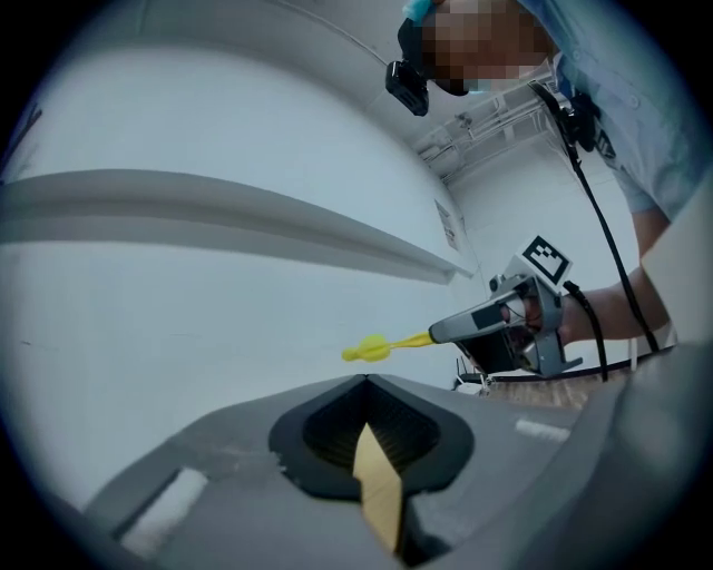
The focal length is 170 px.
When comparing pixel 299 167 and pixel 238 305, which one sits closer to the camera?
pixel 238 305

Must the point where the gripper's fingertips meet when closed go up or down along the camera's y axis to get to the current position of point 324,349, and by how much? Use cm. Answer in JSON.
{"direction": "down", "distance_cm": 18.5}

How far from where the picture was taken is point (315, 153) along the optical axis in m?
0.604

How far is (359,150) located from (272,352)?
1113 millimetres

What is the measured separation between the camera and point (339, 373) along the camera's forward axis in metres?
0.640

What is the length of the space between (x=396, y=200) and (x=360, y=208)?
0.362m

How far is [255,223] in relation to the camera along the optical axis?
0.537m

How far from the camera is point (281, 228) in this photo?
60.1cm

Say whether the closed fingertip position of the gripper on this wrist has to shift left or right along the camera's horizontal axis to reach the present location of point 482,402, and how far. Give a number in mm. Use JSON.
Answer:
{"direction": "right", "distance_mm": 46}

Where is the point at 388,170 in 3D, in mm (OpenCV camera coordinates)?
(190, -786, 984)

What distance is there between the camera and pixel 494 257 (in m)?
1.705

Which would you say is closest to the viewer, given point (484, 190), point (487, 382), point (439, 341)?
point (439, 341)

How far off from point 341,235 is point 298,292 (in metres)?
0.344

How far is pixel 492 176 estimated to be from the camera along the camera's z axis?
1606 mm

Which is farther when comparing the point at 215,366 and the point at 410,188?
the point at 410,188

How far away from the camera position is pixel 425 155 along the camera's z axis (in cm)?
167.7

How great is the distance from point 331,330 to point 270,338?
24.0cm

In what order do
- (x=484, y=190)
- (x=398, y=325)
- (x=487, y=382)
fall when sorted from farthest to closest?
1. (x=484, y=190)
2. (x=487, y=382)
3. (x=398, y=325)

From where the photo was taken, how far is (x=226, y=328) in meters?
0.425

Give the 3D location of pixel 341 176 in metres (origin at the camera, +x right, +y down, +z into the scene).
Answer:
(-0.082, -0.502, 0.671)

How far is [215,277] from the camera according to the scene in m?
0.428

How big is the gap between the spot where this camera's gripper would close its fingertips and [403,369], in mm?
915

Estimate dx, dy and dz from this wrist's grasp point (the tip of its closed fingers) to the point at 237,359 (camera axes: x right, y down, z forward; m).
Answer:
(-0.382, 0.166, 0.317)

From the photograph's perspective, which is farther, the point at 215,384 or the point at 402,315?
the point at 402,315

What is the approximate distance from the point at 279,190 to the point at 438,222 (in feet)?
4.334

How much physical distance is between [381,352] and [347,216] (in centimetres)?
57.7

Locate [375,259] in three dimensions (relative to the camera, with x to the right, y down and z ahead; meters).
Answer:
(0.089, -0.155, 0.915)
